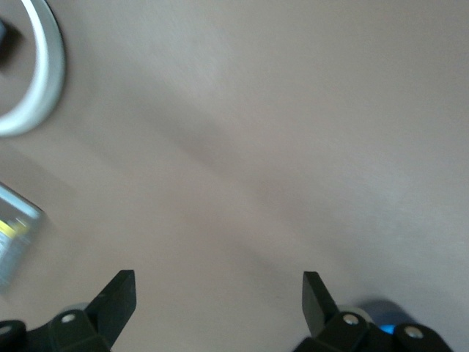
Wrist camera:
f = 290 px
Query: in the cam frame, jaws up or down toward the white curved strip
Result: Up
Query: left/right distance from the fingertips to the white curved strip
No need to be exact.
Result: 0.18 meters to the left
Query: How far past the fingertips, in the pointing direction, is the white curved strip? No need to be exact.
Result: About 0.12 meters
